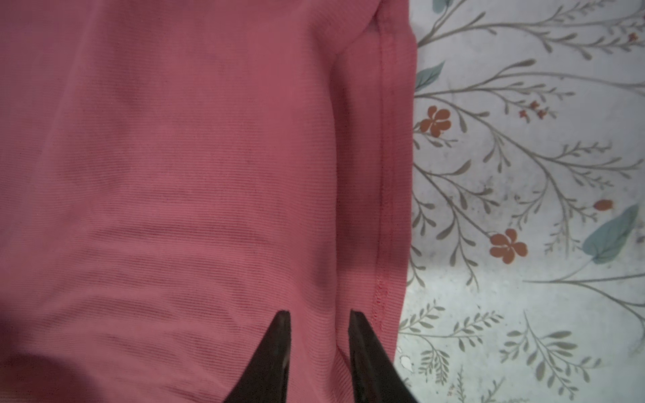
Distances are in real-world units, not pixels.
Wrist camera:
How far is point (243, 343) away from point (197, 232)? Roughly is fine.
Just about 7 cm.
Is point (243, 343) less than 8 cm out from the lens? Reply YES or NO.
NO
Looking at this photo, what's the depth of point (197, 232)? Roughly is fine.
That's 14 cm.
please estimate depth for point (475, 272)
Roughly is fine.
Estimated at 13 cm.
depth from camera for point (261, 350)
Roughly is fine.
Its depth is about 7 cm.
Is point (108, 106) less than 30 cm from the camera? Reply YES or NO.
YES
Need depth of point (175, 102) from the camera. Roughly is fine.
Estimated at 13 cm.
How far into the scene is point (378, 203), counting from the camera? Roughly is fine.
It's 13 cm away.
